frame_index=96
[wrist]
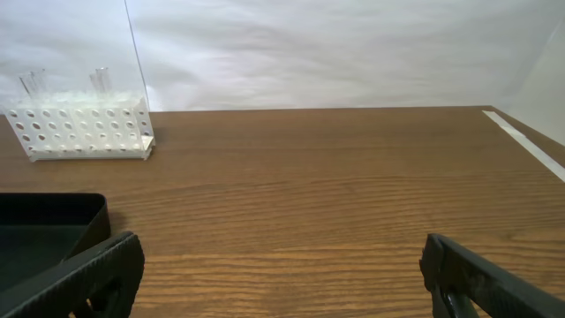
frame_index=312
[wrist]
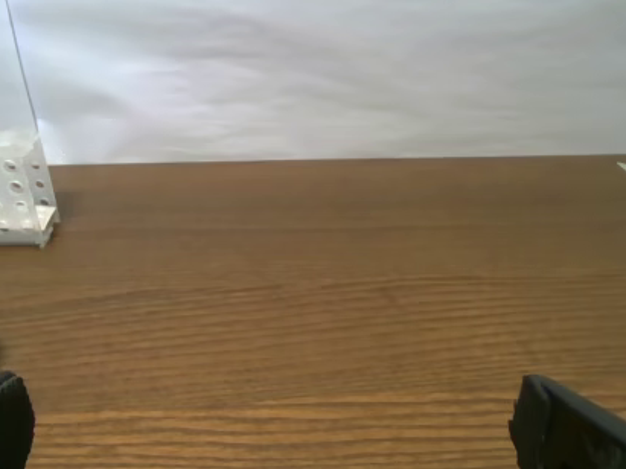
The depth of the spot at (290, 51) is 0.567m.
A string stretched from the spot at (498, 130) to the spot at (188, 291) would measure 0.459m.
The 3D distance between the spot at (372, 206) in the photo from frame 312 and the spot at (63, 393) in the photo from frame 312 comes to 0.351m.
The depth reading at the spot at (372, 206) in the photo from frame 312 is 0.540m.
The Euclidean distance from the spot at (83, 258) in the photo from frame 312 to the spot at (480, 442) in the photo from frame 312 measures 0.347m.
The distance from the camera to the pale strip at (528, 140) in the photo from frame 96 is 0.526m.
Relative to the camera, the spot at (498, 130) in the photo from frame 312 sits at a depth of 0.656m.
